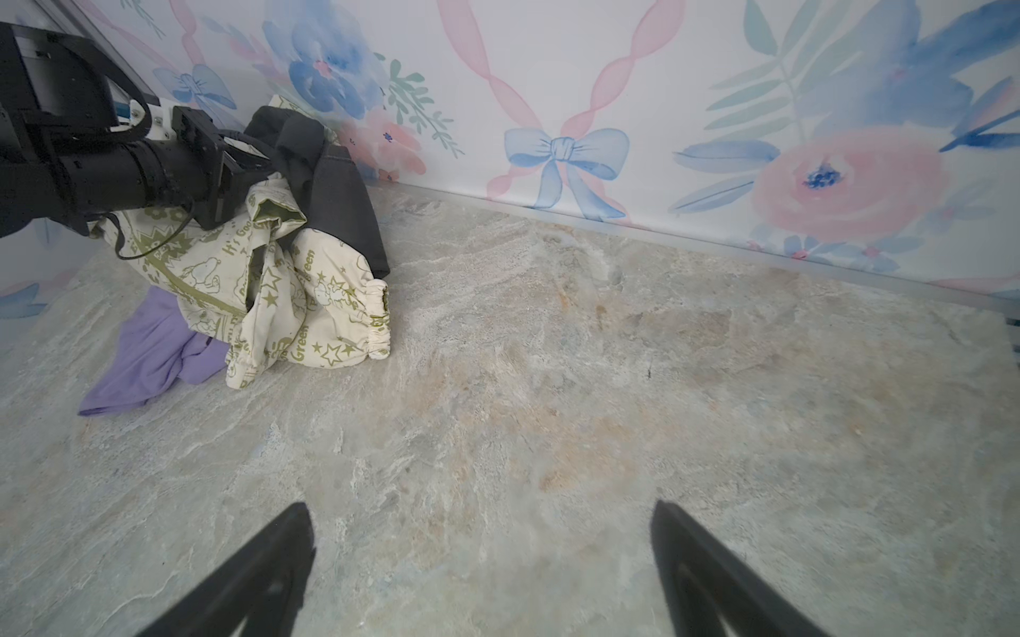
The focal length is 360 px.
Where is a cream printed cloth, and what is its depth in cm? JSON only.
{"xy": [295, 306], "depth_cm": 39.8}
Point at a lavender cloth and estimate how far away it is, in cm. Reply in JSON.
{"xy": [164, 352], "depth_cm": 42.0}
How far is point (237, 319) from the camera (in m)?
0.38
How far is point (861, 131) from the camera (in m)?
0.30
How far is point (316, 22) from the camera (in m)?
0.39
